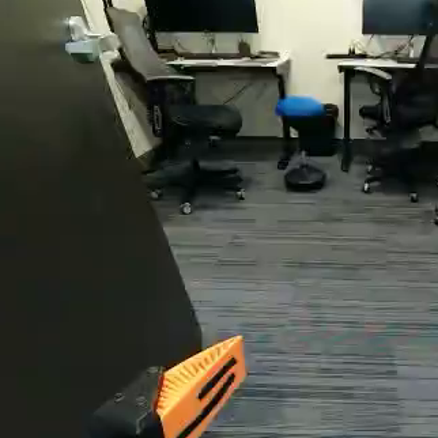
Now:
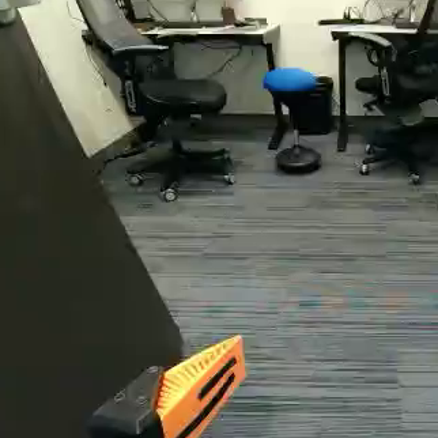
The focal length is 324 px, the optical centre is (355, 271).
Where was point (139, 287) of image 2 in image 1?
[171, 281]
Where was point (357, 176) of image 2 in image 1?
[359, 193]
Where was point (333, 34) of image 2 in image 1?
[339, 67]
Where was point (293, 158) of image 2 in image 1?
[300, 177]
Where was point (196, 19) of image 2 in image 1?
[215, 52]
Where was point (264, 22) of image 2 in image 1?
[276, 55]
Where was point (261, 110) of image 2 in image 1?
[272, 133]
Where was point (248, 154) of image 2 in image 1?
[259, 172]
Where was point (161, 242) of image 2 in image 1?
[178, 250]
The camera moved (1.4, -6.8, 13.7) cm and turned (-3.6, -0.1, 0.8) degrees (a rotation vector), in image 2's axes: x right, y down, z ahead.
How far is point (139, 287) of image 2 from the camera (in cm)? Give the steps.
In image 1: (171, 281)
Lens distortion: small
Corrected for the turn = (171, 281) rotated by (3.6, 0.1, -0.8) degrees = (172, 263)
Shift in x = 172 - 139 = 33 px
Pixels from centre = 172 - 355 = -183 px
Depth = (focal length * move right - pixels from centre * move ahead) / shift = (324 * 1.4 - (-183) * 13.7) / 33 = (453.6 - (-2507.1)) / 33 = 2960.7 / 33 = 89.7 cm
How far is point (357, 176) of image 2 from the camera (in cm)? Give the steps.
In image 1: (359, 193)
Lens distortion: small
Corrected for the turn = (359, 193) rotated by (3.6, 0.1, -0.8) degrees = (358, 171)
Shift in y = 171 - 176 = -5 px, too small to triangulate
Depth: about 225.0 cm
